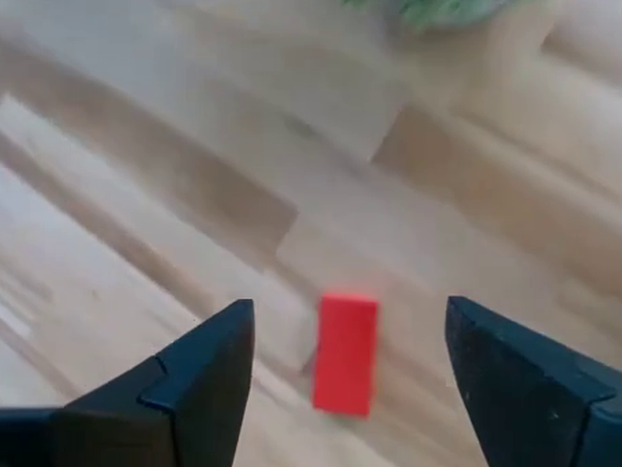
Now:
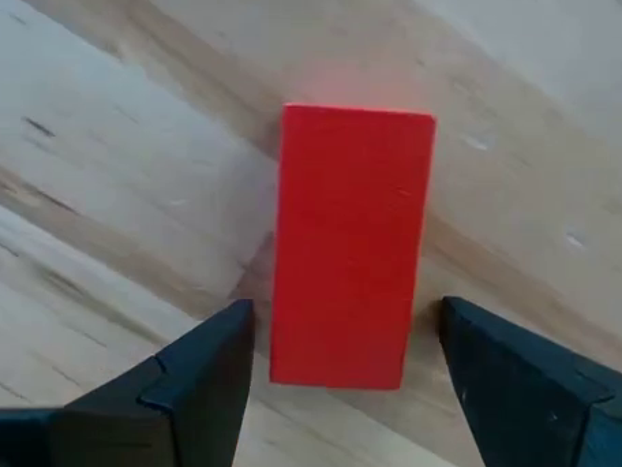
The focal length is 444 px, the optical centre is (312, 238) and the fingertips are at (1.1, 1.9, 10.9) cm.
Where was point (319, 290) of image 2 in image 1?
[334, 367]
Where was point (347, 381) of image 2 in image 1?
[345, 409]
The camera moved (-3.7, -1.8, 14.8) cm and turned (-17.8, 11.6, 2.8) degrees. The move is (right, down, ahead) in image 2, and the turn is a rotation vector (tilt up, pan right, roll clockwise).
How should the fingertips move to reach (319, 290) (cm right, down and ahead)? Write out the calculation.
Match in image 1: (334, 367)
Lens distortion: small
With the camera's turn undone = (334, 367) rotated by (17.8, -11.6, -2.8) degrees = (247, 227)
Disparity in x = 247 - 319 = -72 px
Pixels from centre = 247 - 312 = -65 px
Depth = (focal length * move right - pixels from centre * move ahead) / disparity = (444 * (-3.7) - (-65) * 14.8) / (-72) = (-1642.8 - (-962)) / (-72) = -680.8 / (-72) = 9.5 cm
Right of the camera = (x - centre x) * depth / focal length = (319 - 312) * 9.5 / 444 = 0.1 cm
Down from the camera = (y - centre y) * depth / focal length = (290 - 238) * 9.5 / 444 = 1.1 cm
Offset = (right, down, depth) - fingertips = (0.1, 1.1, 9.5) - (1.1, 1.9, 10.9) = (-1.0, -0.8, -1.4) cm
Between the fingers? maybe
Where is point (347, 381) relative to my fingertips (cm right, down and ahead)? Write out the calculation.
Match in image 1: (345, 409)
Lens distortion: small
With the camera's turn undone = (345, 409) rotated by (17.8, -11.6, -2.8) degrees = (259, 264)
Disparity in y = 264 - 381 = -117 px
Pixels from centre = 264 - 238 = 26 px
Depth = (focal length * move down - pixels from centre * move ahead) / disparity = (444 * (-1.8) - 26 * 14.8) / (-117) = (-799.2 - 384.8) / (-117) = -1184 / (-117) = 10.1 cm
Right of the camera = (x - centre x) * depth / focal length = (347 - 312) * 10.1 / 444 = 0.8 cm
Down from the camera = (y - centre y) * depth / focal length = (381 - 238) * 10.1 / 444 = 3.3 cm
Offset = (right, down, depth) - fingertips = (0.8, 3.3, 10.1) - (1.1, 1.9, 10.9) = (-0.3, 1.4, -0.8) cm
Between the fingers? maybe
